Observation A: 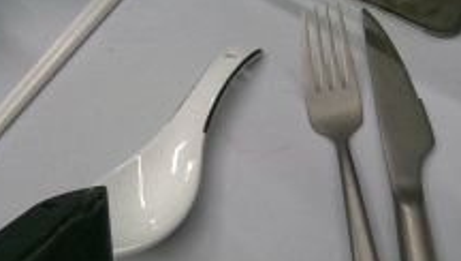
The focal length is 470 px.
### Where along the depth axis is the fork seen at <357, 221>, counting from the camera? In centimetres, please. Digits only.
15.8

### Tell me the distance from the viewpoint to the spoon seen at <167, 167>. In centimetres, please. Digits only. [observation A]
18.9

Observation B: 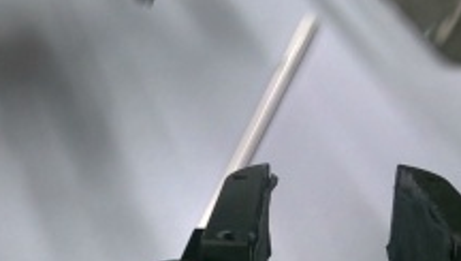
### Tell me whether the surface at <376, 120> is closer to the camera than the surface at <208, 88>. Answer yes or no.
Yes

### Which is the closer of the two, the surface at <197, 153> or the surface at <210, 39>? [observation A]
surface at <197, 153>

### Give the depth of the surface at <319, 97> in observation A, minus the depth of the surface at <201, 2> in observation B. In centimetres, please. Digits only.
-5.0

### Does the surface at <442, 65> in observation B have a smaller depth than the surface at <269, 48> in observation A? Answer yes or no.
Yes

